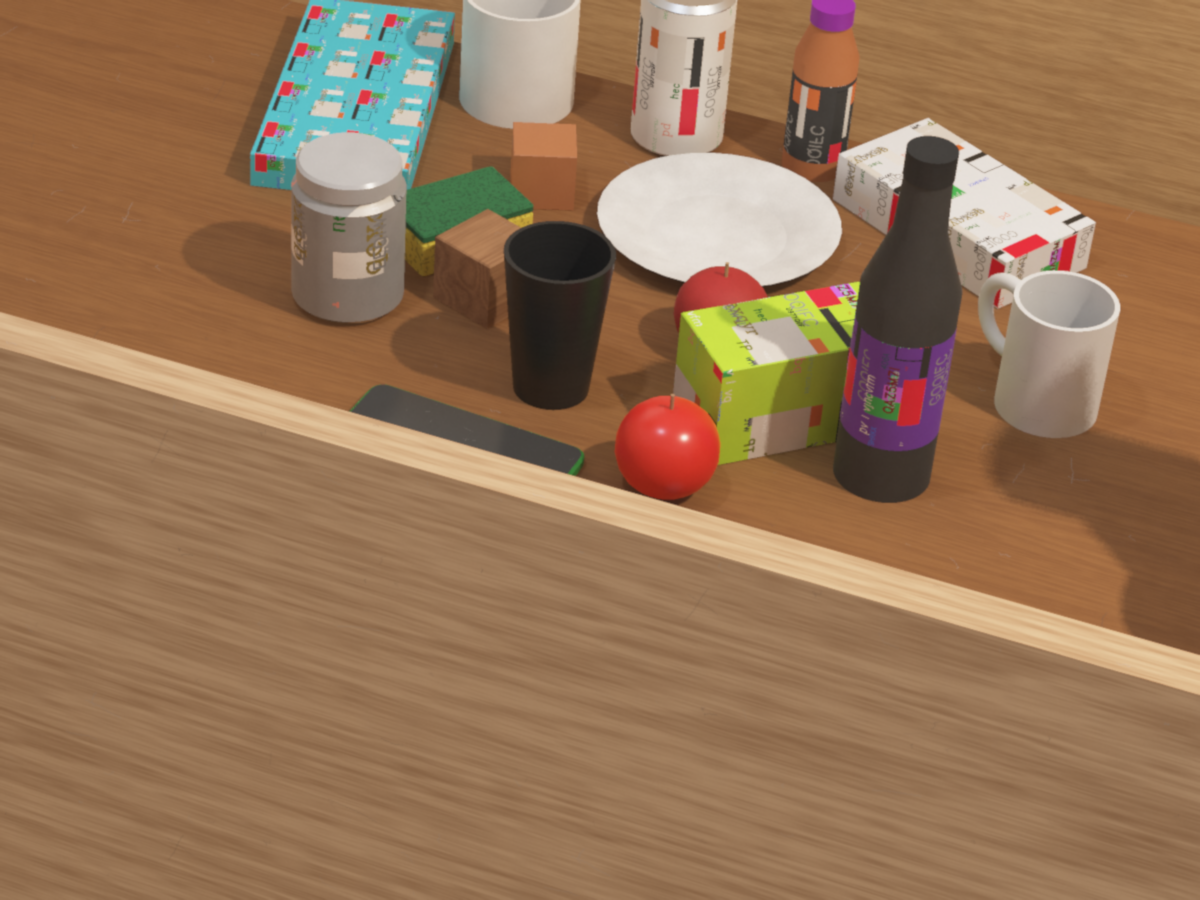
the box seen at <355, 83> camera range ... 2.0 meters
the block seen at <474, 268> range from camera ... 1.8 meters
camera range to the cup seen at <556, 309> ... 1.7 meters
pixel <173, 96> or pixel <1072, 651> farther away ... Pixel <173, 96>
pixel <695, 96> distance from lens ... 2.0 meters
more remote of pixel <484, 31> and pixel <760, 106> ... Pixel <760, 106>
